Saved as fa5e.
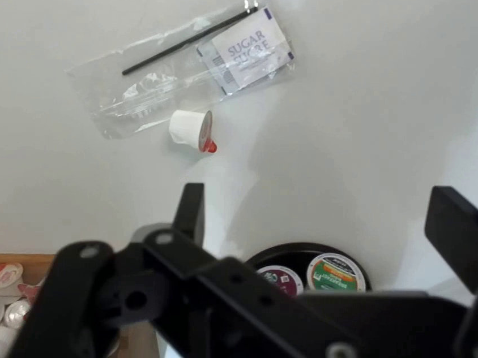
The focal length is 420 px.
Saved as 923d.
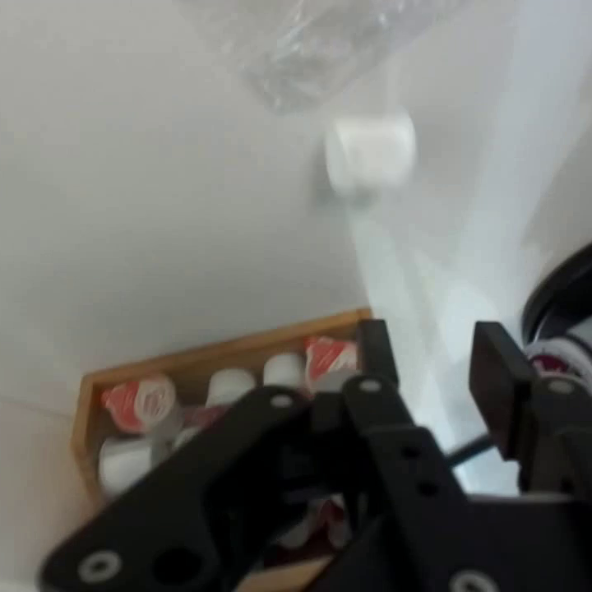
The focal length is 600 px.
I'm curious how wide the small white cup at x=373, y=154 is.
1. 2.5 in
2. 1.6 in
2.
